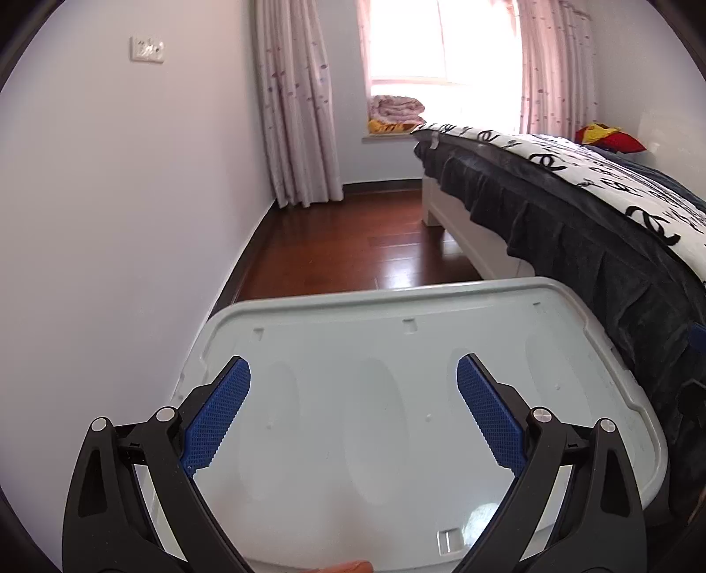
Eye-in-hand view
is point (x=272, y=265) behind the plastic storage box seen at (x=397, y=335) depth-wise Yes
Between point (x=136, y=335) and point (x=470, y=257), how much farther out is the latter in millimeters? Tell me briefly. Depth difference is 446 millimeters.
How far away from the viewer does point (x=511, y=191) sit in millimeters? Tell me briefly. Around 546 millimeters.
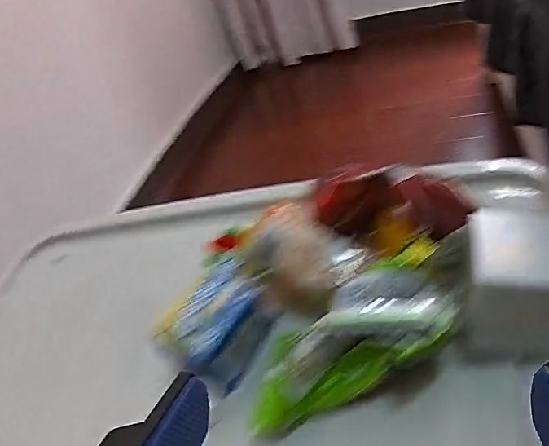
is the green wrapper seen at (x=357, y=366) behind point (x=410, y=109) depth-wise No
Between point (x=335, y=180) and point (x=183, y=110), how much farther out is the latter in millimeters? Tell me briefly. Depth difference is 1230 millimeters.
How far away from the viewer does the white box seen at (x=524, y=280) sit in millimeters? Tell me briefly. Around 224 millimeters.
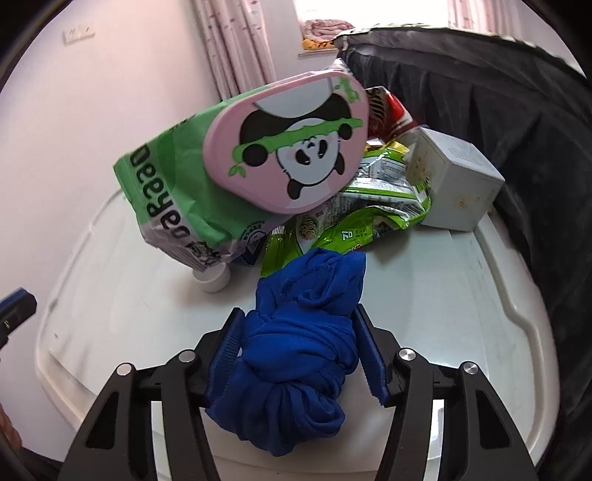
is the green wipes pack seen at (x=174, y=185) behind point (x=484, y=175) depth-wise No
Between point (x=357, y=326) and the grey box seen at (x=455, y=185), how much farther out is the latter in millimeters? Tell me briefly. Depth difference is 25 millimeters.
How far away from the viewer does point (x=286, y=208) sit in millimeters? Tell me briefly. Around 113 millimeters.
